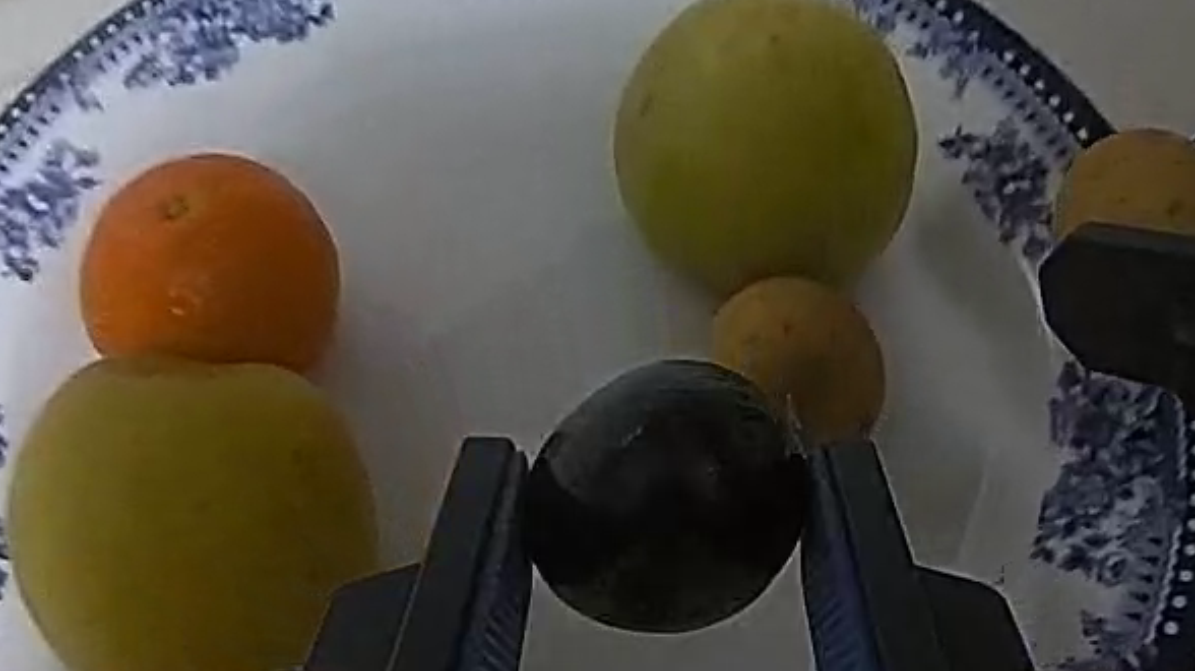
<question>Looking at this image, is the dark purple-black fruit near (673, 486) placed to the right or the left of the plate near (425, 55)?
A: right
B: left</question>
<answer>A: right</answer>
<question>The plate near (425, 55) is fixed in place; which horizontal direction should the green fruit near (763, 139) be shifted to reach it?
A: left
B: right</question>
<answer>A: left</answer>
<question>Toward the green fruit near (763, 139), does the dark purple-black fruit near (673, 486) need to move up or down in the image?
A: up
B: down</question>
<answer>A: up</answer>
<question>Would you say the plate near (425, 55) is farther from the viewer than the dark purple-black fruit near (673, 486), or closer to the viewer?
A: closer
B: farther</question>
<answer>B: farther</answer>
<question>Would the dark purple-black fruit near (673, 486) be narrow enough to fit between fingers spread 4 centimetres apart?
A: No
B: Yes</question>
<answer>B: Yes</answer>
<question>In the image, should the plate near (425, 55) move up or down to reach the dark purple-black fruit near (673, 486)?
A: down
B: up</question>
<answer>A: down</answer>
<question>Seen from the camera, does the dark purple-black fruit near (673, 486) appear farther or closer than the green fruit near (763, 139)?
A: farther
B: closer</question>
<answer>B: closer</answer>
